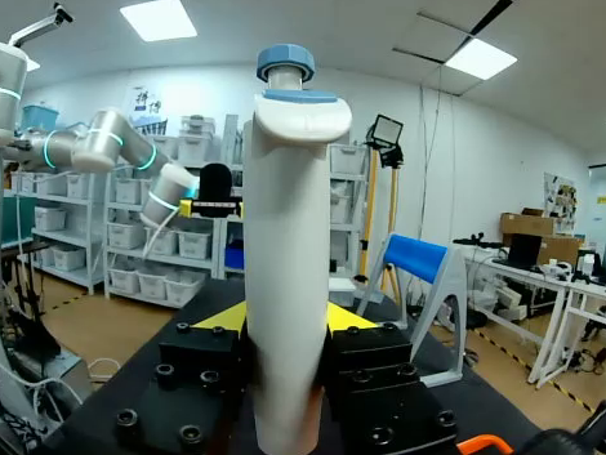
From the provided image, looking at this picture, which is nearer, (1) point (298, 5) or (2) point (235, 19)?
(1) point (298, 5)

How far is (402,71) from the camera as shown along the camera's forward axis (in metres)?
2.479

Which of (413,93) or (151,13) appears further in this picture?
(413,93)

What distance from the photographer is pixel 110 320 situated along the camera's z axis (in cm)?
176.4

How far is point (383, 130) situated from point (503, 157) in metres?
2.278

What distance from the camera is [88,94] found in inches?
95.67

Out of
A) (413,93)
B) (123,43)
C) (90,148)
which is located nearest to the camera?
(90,148)

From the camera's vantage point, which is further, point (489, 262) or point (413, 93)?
point (413, 93)

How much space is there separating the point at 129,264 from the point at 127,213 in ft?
1.872

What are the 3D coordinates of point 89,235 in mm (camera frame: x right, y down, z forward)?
(-2060, 123, 2051)

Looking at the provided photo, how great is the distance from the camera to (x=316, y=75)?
2631mm

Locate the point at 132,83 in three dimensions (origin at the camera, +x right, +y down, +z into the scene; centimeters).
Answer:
(-207.0, -172.2, 248.2)

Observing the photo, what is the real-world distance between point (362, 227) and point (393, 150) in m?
0.730

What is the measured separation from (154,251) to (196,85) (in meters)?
1.846

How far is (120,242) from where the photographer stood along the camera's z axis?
82.92 inches

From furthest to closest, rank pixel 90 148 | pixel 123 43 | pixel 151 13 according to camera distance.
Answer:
1. pixel 123 43
2. pixel 151 13
3. pixel 90 148

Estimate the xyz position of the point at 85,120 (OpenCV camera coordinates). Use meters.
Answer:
(-2.780, -1.316, 2.458)

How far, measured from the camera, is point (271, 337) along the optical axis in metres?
0.078

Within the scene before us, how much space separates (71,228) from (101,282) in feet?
2.780

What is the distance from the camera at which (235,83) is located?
2584 millimetres

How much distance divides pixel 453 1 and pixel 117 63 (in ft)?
11.618

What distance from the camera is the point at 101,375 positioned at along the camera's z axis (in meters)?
1.077

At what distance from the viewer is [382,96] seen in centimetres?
269.7
